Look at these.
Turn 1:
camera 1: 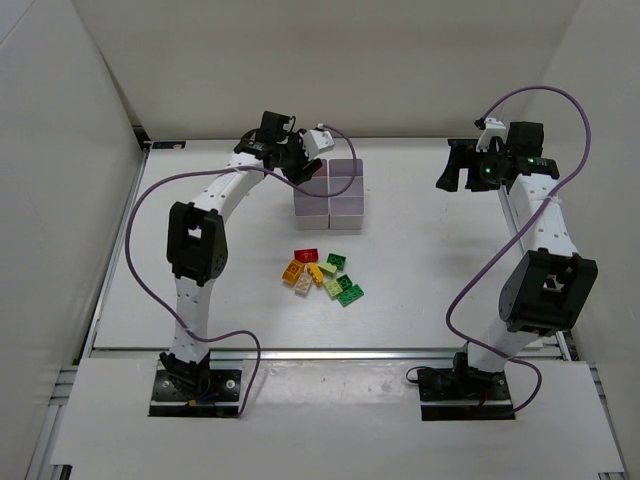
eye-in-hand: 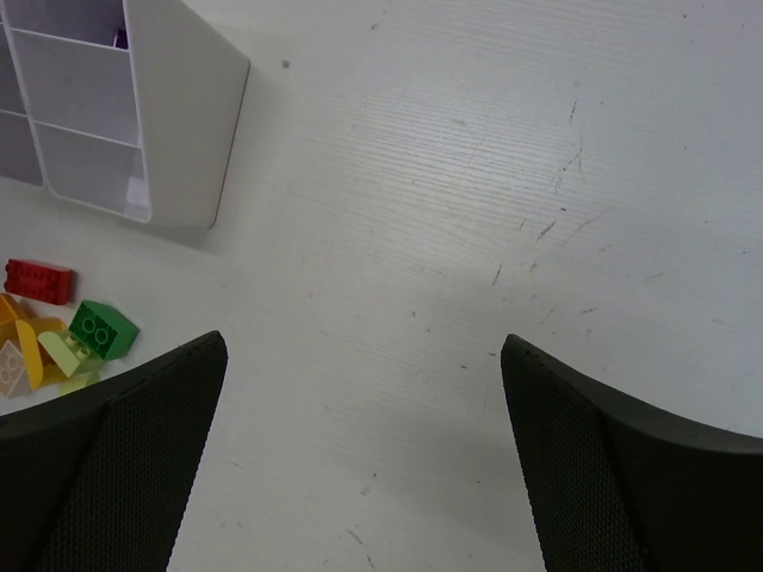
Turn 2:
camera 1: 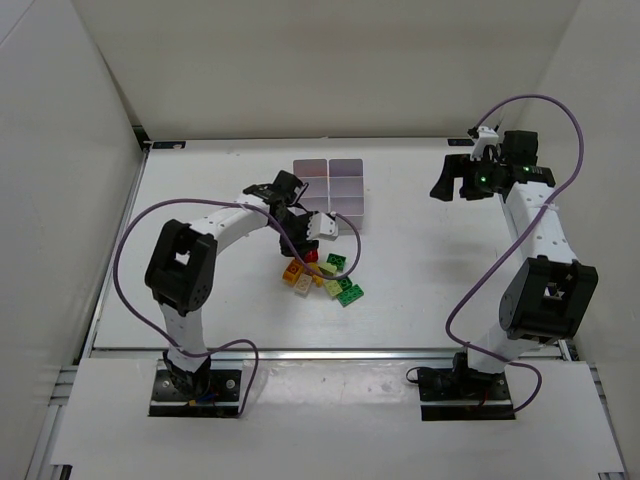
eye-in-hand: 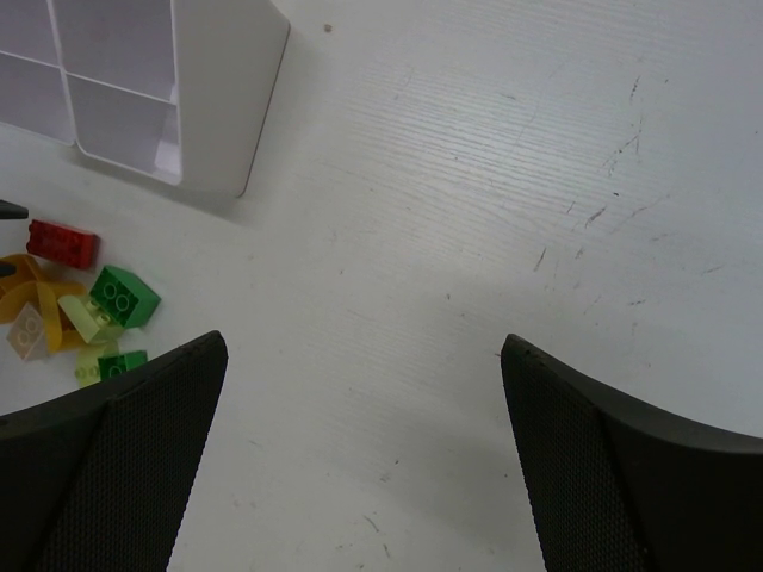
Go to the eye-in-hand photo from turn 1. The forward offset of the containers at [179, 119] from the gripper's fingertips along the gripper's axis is 20.4 centimetres.
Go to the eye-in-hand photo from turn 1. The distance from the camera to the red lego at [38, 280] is 41.1 centimetres.
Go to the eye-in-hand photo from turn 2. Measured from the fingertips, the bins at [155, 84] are 32.8 centimetres away.
